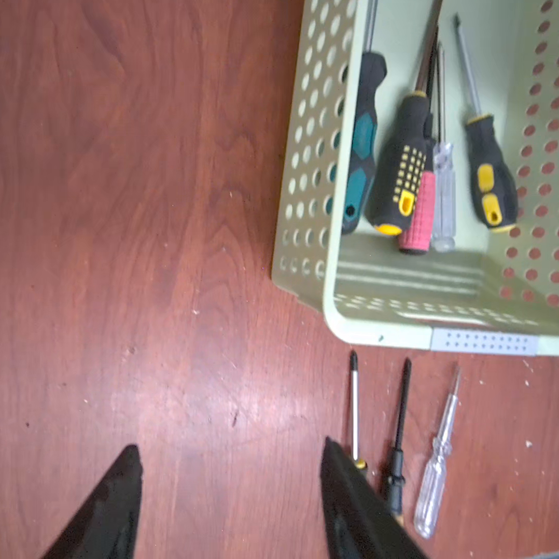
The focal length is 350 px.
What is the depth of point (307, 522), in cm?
25.8
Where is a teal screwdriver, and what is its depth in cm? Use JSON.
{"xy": [375, 65], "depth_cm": 22.0}
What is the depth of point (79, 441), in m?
0.208
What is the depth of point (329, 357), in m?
0.255
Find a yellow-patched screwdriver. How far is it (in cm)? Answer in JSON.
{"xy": [492, 184], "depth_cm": 26.5}
